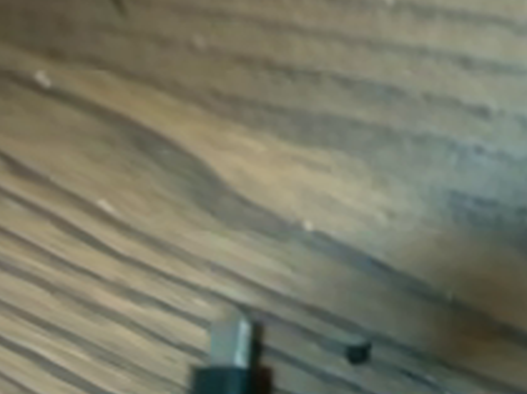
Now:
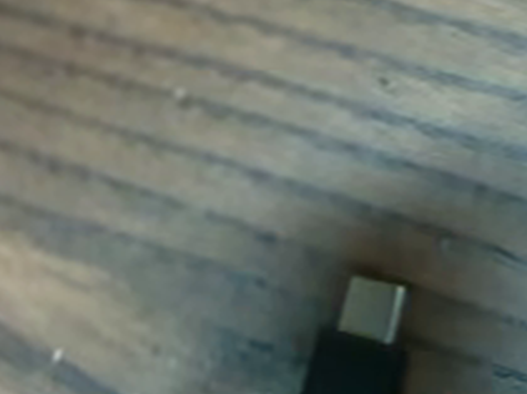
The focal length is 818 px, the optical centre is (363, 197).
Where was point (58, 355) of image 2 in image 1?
[309, 226]
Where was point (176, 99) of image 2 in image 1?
[388, 5]
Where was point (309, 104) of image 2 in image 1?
out of view
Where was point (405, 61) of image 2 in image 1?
out of view
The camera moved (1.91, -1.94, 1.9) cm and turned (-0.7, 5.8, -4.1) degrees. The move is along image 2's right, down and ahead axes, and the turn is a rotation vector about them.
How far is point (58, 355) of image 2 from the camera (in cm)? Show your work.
Same point in image 1: (309, 226)
Lens distortion: small
With the camera's turn undone = (309, 226) rotated by (0.7, -5.8, 4.1) degrees = (223, 209)
Disparity in x = 223 - 58 = 165 px
Pixels from centre = 223 - 363 = -140 px
Depth = (focal length * move right - pixels from centre * move ahead) / disparity = (818 * 1.91 - (-140) * 1.9) / 165 = (1562.38 - (-266)) / 165 = 1828.38 / 165 = 11.1 cm
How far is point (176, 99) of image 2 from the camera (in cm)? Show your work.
Same point in image 1: (388, 5)
Lens distortion: small
With the camera's turn undone = (388, 5) rotated by (0.7, -5.8, 4.1) degrees = (319, -6)
Disparity in x = 319 - 176 = 143 px
Pixels from centre = 319 - 363 = -44 px
Depth = (focal length * move right - pixels from centre * move ahead) / disparity = (818 * 1.91 - (-44) * 1.9) / 143 = (1562.38 - (-83.6)) / 143 = 1645.98 / 143 = 11.5 cm
